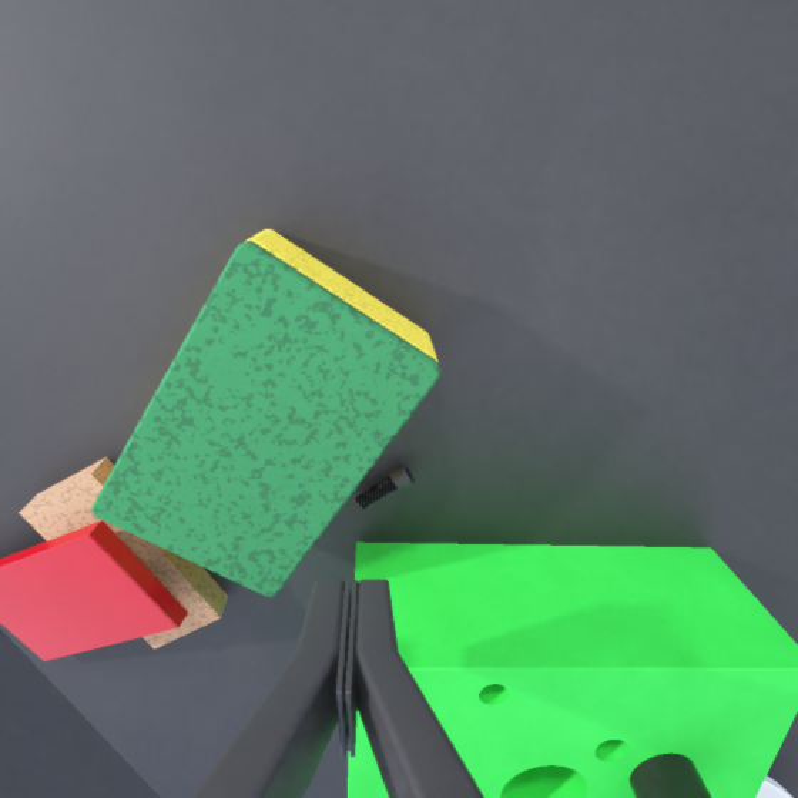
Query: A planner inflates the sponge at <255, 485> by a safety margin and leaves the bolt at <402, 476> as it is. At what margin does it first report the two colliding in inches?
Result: 0.5
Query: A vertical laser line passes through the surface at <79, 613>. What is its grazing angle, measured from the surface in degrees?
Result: 75
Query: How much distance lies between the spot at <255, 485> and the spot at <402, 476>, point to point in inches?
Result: 2.3
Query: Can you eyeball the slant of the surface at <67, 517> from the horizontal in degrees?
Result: 0
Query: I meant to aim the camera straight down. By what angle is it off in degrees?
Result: 23
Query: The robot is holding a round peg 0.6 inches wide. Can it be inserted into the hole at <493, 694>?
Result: No.
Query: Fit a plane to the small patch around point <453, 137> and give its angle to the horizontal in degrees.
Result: 0
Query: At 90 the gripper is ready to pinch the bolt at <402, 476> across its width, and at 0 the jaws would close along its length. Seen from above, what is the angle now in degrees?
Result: 34
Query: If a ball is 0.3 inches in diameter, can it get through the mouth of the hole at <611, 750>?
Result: Yes.
